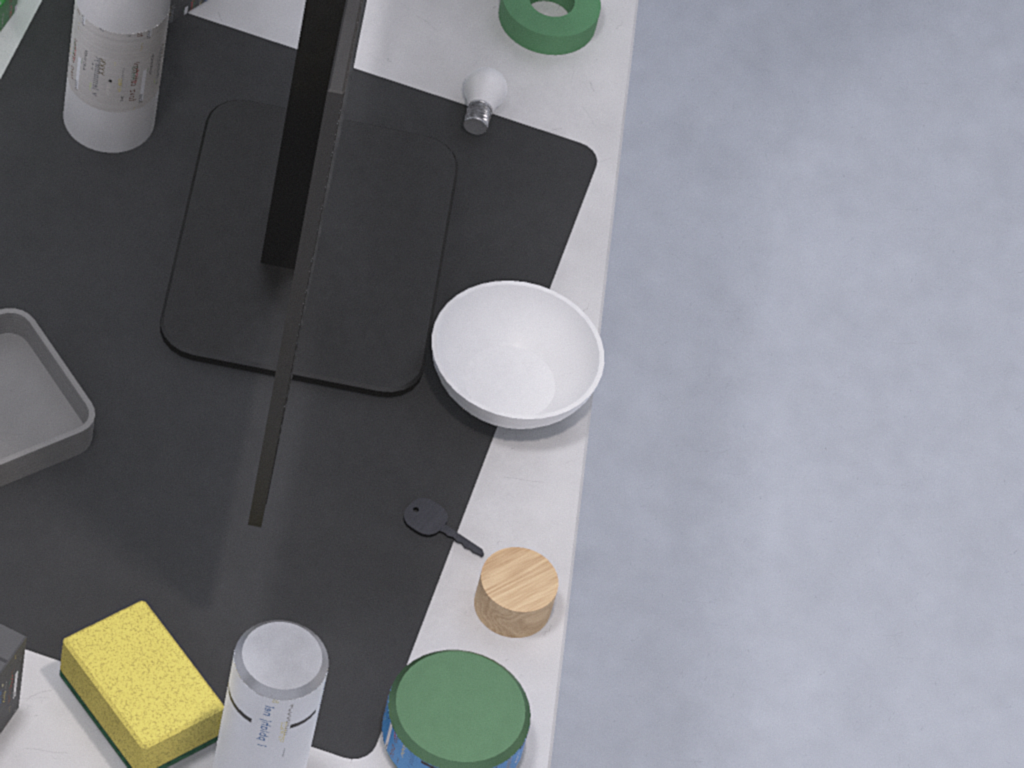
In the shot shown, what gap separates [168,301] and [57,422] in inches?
4.62

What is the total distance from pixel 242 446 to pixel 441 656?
210 mm

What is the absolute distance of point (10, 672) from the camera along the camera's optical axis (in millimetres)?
2215

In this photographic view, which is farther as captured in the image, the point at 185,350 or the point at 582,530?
the point at 582,530

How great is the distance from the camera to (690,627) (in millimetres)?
3207

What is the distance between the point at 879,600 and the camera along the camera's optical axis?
325.5 cm

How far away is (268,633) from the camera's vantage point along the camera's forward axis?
2.171 metres

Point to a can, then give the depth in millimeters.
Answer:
(456, 713), 2276 millimeters

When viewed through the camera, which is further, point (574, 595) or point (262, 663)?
point (574, 595)

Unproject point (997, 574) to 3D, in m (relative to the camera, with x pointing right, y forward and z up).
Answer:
(0.412, 3.291, -0.162)

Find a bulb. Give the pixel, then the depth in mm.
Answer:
(483, 98), 2592 mm

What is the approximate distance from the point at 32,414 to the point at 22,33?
0.321 m

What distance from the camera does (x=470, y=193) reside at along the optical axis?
8.432 feet

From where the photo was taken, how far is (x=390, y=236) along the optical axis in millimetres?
2523

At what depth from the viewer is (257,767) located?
2206 mm

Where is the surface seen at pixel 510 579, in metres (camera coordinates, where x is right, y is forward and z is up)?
(-0.001, 2.350, -0.118)

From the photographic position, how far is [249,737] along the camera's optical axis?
2186 millimetres

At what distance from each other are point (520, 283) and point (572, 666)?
746 mm

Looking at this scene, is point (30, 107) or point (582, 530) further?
point (582, 530)
